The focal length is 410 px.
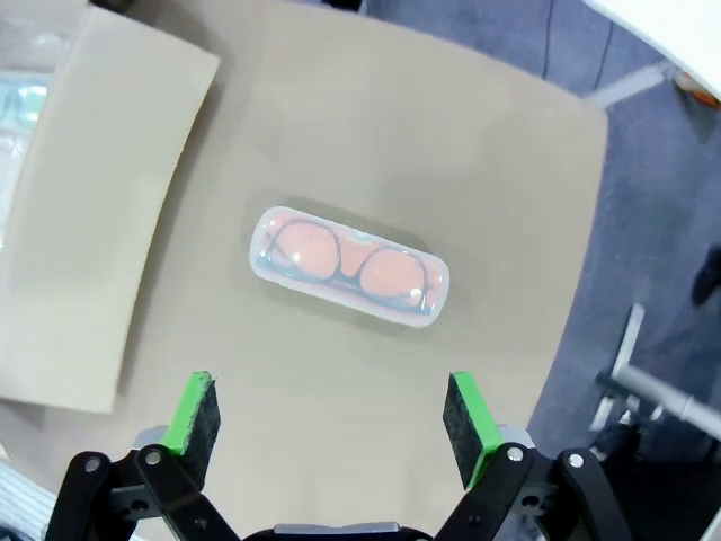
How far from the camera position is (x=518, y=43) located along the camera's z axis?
1166 mm

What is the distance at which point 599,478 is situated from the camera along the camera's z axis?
86mm

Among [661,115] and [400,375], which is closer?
[400,375]

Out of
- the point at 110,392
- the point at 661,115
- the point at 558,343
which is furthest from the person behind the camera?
the point at 661,115

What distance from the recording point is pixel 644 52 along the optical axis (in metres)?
1.178

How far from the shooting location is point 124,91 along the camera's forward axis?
25.5cm

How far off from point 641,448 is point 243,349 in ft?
5.285

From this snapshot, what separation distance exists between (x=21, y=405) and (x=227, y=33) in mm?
464

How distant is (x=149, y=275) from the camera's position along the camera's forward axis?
1.094ft

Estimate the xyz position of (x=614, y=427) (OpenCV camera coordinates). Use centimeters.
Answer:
(100.6, 59.1, 132.0)

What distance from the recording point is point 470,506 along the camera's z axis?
0.081 m

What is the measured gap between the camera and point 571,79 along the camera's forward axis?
46.70 inches

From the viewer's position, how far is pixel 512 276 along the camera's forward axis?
0.352 meters

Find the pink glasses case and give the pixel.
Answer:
[350, 267]

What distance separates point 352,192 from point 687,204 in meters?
1.639

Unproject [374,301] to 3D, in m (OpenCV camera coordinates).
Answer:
(0.012, 0.019, 0.343)

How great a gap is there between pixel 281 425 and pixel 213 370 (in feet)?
0.263

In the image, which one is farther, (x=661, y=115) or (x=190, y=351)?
(x=661, y=115)
